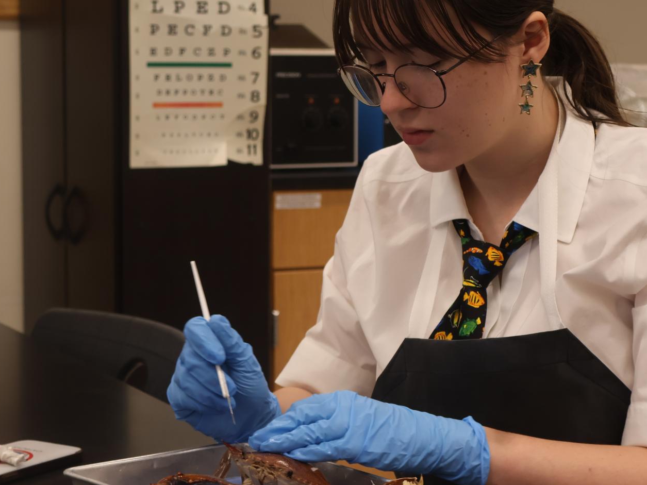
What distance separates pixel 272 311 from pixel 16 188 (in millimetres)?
866

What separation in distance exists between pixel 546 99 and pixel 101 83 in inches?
55.5

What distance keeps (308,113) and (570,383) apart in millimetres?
1676

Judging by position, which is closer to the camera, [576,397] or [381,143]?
[576,397]

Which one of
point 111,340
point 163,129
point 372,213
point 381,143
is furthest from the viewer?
point 381,143

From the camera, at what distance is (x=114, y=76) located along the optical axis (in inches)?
92.6

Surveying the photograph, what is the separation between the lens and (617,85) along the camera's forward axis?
131 centimetres

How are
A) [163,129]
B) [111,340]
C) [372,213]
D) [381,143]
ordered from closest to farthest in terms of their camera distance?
[372,213]
[111,340]
[163,129]
[381,143]

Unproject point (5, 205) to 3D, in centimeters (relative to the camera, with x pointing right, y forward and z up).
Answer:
(-86, 302, 10)

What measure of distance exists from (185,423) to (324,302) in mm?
238

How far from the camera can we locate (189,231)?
2437 mm

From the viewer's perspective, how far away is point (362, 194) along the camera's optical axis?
1352 mm

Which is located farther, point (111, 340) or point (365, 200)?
point (111, 340)

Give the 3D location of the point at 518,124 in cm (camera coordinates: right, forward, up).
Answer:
(21, 118, 13)

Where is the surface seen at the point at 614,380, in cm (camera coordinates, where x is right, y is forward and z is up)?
(30, 110, -14)

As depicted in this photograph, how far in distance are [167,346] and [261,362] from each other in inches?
37.4

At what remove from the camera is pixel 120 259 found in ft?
7.90

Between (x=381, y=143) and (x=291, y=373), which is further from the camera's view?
(x=381, y=143)

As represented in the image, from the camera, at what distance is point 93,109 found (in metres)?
2.47

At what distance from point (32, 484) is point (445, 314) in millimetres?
466

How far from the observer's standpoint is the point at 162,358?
60.5 inches

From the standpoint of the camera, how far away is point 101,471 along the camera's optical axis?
3.09 feet

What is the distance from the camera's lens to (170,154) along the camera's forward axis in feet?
7.91
